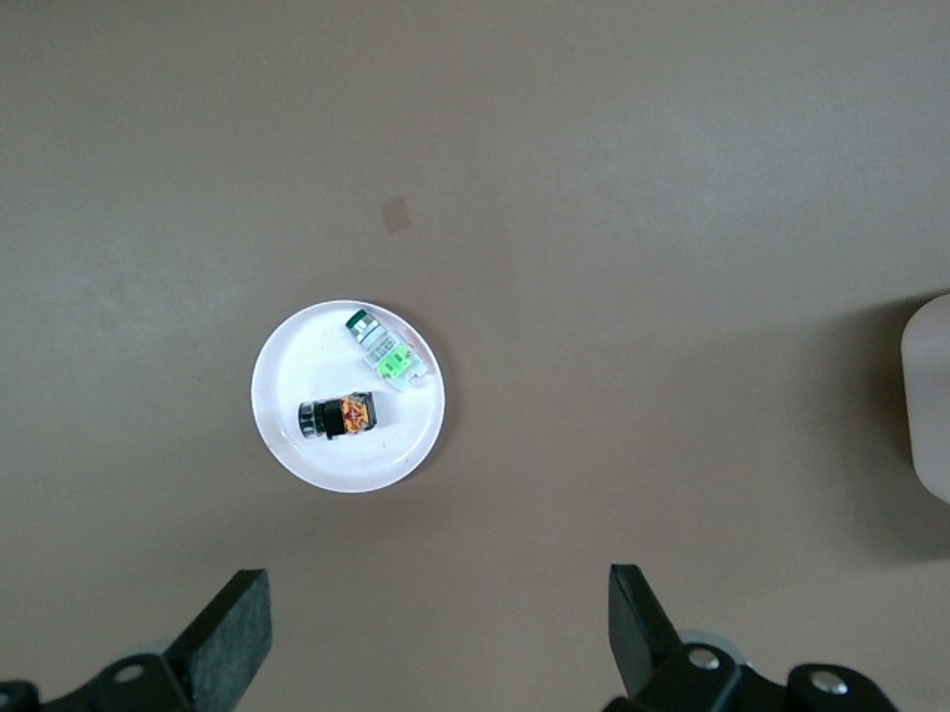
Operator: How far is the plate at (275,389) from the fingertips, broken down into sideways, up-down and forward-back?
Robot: left 7.4 inches; up 0.0 inches; forward 15.6 inches
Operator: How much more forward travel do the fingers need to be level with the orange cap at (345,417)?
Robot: 14.4 inches
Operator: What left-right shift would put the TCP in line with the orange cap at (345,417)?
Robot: left 4.5 inches
